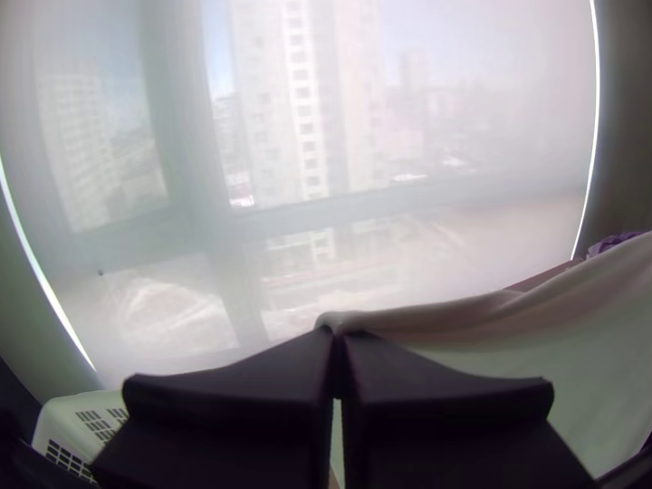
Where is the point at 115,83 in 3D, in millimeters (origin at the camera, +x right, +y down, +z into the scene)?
(-446, -340, 482)

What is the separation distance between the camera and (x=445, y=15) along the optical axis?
1.852 ft

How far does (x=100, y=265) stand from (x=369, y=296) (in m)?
0.74

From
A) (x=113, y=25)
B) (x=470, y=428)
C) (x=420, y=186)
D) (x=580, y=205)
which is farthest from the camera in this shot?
(x=580, y=205)

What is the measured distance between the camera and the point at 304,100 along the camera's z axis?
60.8 cm

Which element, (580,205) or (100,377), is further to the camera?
(580,205)

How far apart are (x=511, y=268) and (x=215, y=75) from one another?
1.07 meters

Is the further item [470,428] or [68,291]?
[68,291]

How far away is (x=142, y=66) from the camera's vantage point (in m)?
0.49

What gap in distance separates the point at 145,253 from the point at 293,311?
421 mm

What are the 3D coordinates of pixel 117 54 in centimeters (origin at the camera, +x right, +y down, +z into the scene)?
(-44.1, -39.9, 45.4)

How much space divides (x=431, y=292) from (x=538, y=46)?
864 millimetres

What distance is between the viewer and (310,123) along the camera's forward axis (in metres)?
0.63

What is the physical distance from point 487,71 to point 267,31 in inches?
21.99

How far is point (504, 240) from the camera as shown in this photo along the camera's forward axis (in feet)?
2.98

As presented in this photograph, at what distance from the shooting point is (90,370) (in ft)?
2.47

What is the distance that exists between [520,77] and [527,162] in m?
0.27

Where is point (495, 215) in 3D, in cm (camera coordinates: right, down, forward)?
(52.0, -9.3, 85.6)

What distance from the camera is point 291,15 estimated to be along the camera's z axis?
1.689ft

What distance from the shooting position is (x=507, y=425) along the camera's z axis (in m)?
0.04

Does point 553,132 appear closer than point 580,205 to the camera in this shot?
Yes

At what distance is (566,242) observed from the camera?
100.4cm

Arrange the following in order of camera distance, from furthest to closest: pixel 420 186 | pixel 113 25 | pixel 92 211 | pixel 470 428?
pixel 420 186 > pixel 92 211 > pixel 113 25 > pixel 470 428
